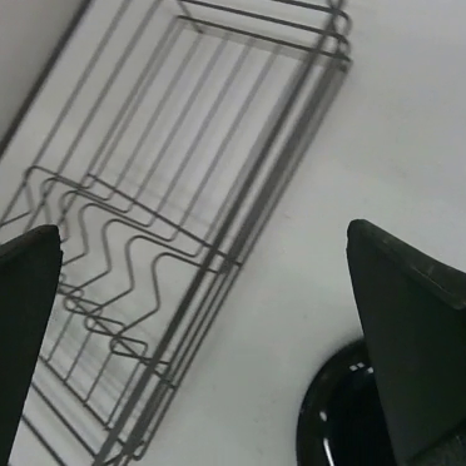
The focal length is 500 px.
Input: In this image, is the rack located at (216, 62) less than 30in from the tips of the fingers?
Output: Yes
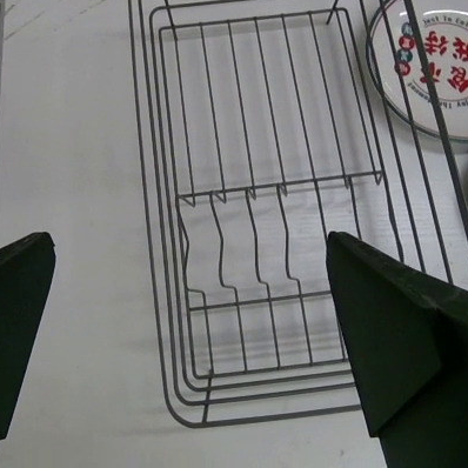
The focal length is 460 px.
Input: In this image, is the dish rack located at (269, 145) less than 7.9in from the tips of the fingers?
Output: No
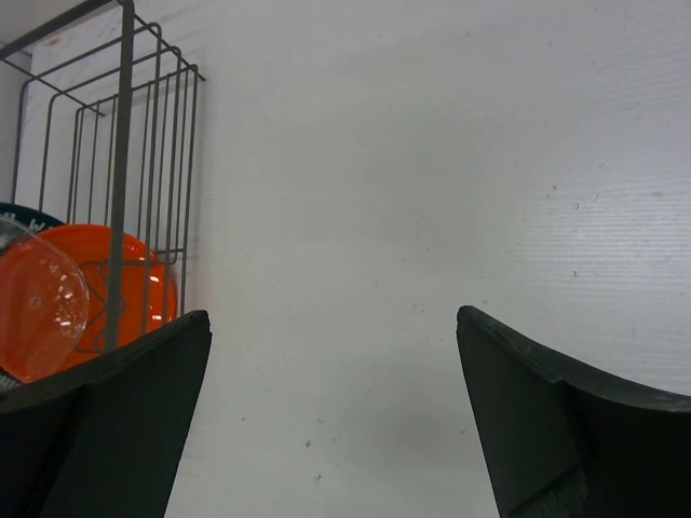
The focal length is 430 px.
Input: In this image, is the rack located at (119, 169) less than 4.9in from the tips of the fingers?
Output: No
